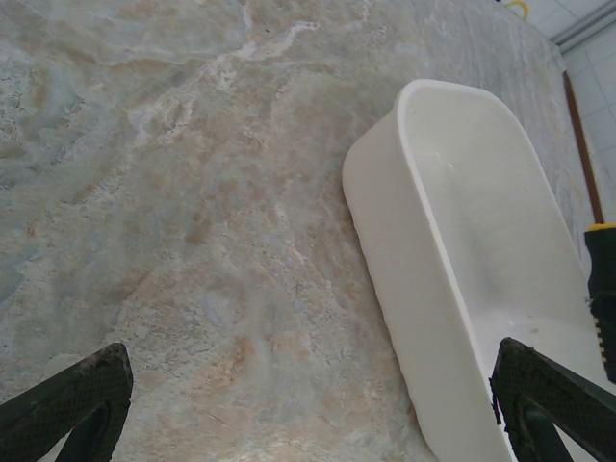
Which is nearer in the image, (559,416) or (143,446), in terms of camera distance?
(559,416)

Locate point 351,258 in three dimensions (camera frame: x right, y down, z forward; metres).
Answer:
(0.028, 0.016, 0.236)

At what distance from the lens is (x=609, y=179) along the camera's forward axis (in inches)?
24.52

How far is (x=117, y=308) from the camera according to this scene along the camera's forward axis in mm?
154

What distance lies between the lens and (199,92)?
0.682 ft

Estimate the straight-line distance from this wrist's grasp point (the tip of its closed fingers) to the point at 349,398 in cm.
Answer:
12.6

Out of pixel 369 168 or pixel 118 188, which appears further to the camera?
pixel 369 168

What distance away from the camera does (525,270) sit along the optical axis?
300 millimetres

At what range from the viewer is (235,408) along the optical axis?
16.9 centimetres

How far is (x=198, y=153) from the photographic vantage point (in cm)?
19.6

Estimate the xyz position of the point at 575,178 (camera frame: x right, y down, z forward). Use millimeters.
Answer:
(377, -76, 524)

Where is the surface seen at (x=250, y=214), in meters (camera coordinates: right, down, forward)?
(-0.030, -0.010, 0.204)

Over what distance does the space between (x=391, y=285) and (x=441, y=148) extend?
15.6 centimetres

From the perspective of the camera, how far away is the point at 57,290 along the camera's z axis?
14.4 cm

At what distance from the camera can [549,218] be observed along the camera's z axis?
282 millimetres

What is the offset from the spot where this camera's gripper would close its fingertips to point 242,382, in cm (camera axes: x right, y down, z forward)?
(-3.1, 3.7, 7.9)

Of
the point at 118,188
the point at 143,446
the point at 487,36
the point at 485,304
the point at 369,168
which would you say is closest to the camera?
the point at 143,446

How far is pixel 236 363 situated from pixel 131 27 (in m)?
0.179

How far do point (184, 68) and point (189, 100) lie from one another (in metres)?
0.020

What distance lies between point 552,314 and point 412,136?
17.6 centimetres

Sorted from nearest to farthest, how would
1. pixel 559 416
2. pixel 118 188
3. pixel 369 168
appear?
1. pixel 559 416
2. pixel 118 188
3. pixel 369 168

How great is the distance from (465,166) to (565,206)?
9.66 inches

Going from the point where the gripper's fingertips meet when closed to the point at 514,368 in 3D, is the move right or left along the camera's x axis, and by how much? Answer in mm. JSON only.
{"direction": "right", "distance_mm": 46}

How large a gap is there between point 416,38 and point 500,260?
0.232 m

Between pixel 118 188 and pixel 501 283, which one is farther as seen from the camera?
pixel 501 283

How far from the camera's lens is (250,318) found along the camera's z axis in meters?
0.186

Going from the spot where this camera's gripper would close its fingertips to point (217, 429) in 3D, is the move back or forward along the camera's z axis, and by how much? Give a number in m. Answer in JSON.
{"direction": "forward", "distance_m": 0.067}
